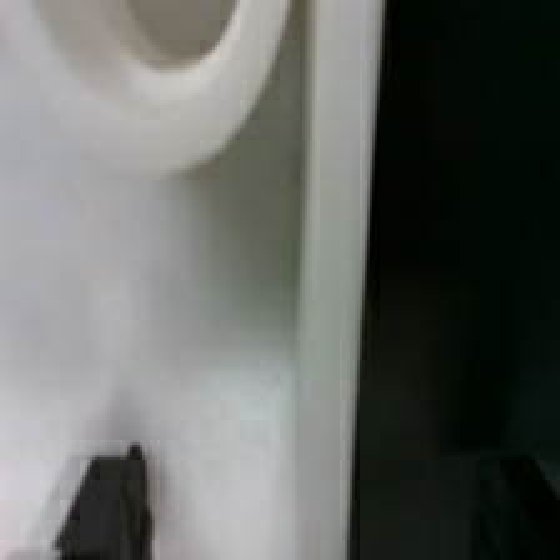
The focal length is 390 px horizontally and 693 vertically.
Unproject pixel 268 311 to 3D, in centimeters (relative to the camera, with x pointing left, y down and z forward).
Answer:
(0.3, 0.4, 8.1)

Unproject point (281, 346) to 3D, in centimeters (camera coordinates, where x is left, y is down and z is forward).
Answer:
(0.1, 0.8, 8.2)

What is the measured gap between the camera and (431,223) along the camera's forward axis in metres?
0.079

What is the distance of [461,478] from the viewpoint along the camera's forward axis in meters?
0.092

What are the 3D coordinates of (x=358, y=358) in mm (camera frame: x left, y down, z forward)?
(-16, 10, 84)

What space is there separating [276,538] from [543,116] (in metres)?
0.074

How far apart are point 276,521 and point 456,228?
0.053 meters

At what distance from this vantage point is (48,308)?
7.9 cm

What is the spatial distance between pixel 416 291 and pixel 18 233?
7.8cm

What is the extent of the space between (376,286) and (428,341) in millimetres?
14

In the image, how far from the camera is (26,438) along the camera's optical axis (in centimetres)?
8.4

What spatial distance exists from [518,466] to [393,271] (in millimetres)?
31

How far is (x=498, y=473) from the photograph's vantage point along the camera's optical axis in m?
0.074

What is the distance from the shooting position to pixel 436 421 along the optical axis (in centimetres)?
8.8

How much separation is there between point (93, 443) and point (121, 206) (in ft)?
0.102

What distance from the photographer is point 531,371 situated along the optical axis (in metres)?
0.086

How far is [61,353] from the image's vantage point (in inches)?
3.17

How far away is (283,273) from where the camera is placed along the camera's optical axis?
0.079 meters
